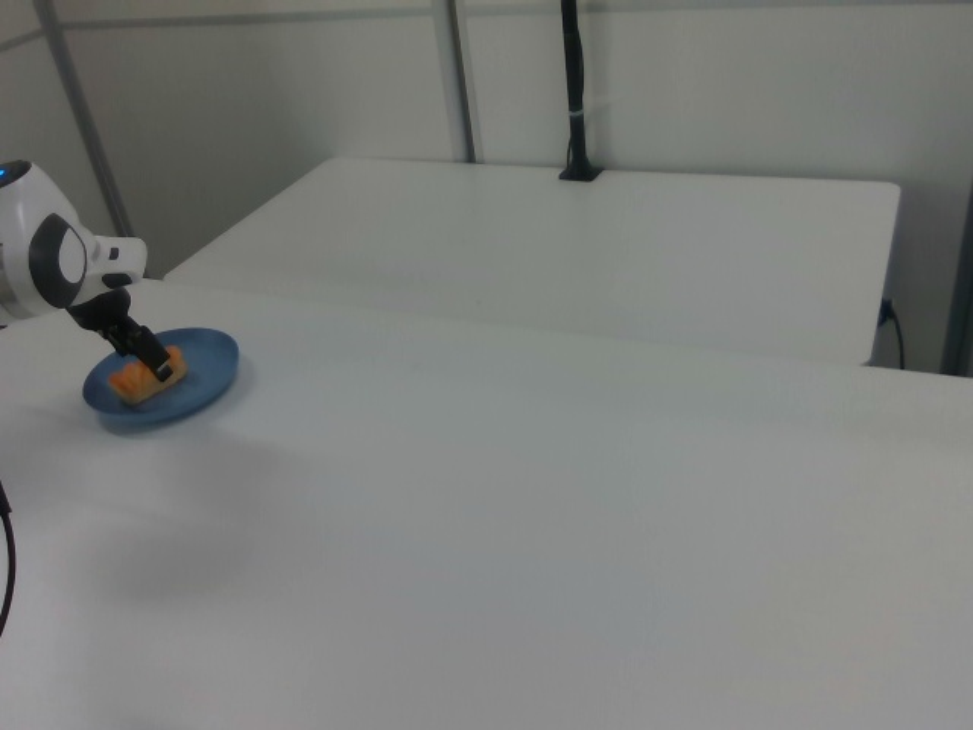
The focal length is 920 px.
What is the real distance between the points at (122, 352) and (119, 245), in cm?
21.5
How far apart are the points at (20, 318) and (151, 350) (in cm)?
19.6
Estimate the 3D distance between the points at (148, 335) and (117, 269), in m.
0.106
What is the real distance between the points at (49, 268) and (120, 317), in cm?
19.3
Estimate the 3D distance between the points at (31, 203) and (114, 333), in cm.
23.7
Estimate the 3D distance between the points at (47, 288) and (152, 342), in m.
0.212
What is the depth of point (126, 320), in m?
1.206
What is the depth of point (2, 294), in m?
1.002
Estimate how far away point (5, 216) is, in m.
1.014
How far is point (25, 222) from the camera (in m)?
1.017
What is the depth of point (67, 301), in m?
1.046
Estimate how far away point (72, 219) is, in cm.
109.2
